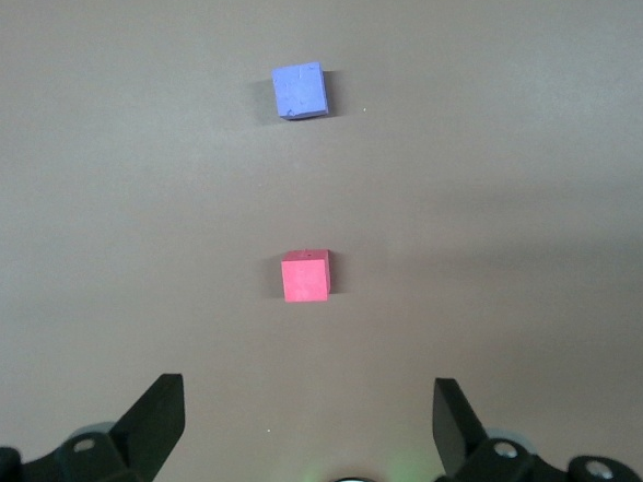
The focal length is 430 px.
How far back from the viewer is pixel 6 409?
2.395 feet

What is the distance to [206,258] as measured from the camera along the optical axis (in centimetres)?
64.8

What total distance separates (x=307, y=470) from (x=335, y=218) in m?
0.433

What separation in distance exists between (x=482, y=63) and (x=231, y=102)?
0.348m

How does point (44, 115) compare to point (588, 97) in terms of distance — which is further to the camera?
point (44, 115)

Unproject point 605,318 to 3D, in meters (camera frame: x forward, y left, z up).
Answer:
(0.618, -0.427, -0.117)

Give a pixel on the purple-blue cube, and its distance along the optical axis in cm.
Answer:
(299, 92), 53.0 cm

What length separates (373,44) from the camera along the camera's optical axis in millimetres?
566

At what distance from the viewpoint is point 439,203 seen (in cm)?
60.4

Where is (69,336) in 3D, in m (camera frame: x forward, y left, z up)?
(0.692, 0.406, -0.154)

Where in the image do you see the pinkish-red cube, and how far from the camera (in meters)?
[306,275], 0.576 meters

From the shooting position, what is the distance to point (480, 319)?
0.634 meters

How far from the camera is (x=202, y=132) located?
609 millimetres

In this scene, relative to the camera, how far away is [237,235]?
0.636m

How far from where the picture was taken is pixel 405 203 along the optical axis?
1.993 feet

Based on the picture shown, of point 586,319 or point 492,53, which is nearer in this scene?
point 492,53

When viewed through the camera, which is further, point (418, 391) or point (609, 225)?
point (418, 391)

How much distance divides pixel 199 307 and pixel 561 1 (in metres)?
0.664

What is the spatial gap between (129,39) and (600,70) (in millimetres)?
642
